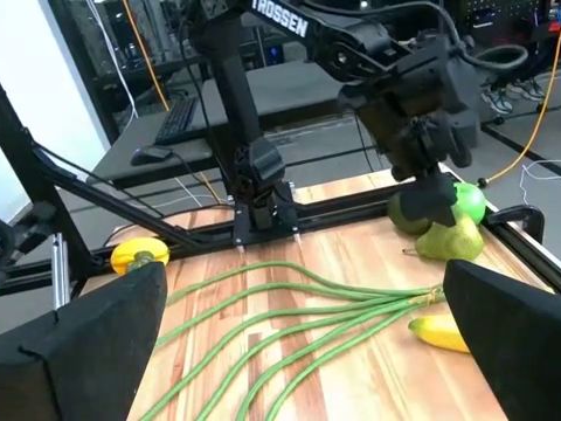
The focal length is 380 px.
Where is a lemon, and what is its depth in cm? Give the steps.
Pixel: (149, 244)
Edge pixels: (110, 261), (168, 246)
Size in pixels = √((168 - 110)² + (261 - 246)²) = 60 px
Real size ≈ 10.6 cm
Depth = focal length · real size / size in pixels = 380 · 10.6 / 60 = 67.1 cm
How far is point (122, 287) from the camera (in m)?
0.085
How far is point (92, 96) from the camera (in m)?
3.404
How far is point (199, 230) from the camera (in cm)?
75.9
